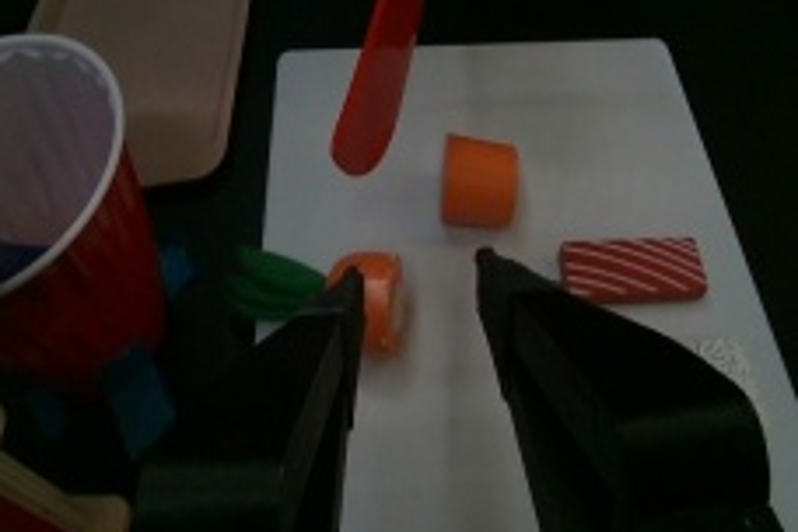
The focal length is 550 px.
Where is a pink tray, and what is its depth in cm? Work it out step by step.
Pixel: (159, 12)
Edges: (33, 19), (238, 48)
Span in pixels = √((238 - 33)² + (48 - 19)²) = 207 px
Physical span ≈ 14.9 cm
Depth = focal length × physical span / span in pixels = 550 × 14.9 / 207 = 39.6 cm
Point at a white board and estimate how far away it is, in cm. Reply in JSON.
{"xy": [610, 131], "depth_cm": 35.9}
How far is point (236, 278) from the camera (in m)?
0.30
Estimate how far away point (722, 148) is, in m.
0.36
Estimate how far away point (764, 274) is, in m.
0.32
